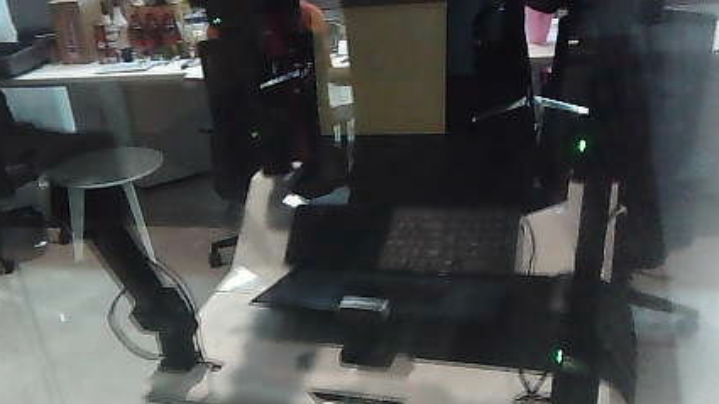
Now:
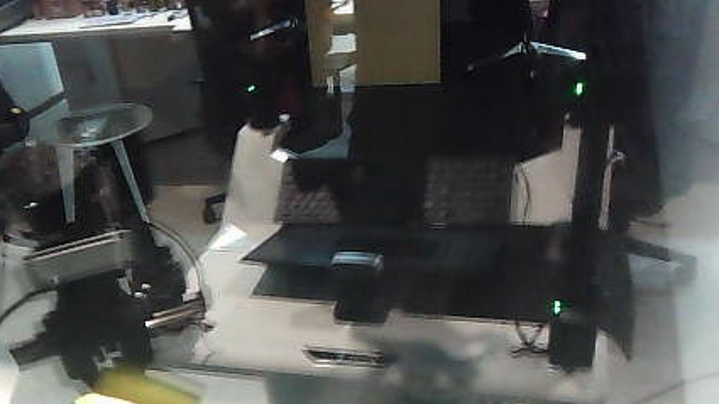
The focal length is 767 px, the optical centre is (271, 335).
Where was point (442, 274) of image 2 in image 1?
[447, 321]
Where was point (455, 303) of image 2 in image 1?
[459, 350]
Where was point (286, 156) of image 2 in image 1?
[297, 202]
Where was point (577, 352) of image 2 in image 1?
[580, 401]
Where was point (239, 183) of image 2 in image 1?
[251, 227]
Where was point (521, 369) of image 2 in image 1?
out of view
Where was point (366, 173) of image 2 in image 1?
[373, 220]
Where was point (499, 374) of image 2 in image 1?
out of view
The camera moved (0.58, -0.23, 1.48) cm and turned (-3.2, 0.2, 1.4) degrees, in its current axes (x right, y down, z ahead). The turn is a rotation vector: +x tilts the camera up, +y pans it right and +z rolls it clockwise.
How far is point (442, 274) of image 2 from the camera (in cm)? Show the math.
Same point in image 1: (447, 321)
Lens distortion: small
With the camera's turn undone = (447, 321) rotated by (3.2, -0.2, -1.4) degrees = (444, 274)
Shift in x = 444 − 442 = 2 px, too small to triangulate
Depth ≈ 122.1 cm
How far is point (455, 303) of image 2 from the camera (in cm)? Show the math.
Same point in image 1: (459, 350)
Lens distortion: small
With the camera's turn undone = (459, 350) rotated by (3.2, -0.2, -1.4) degrees = (456, 303)
Shift in x = 456 − 455 = 1 px, too small to triangulate
Depth ≈ 122.0 cm
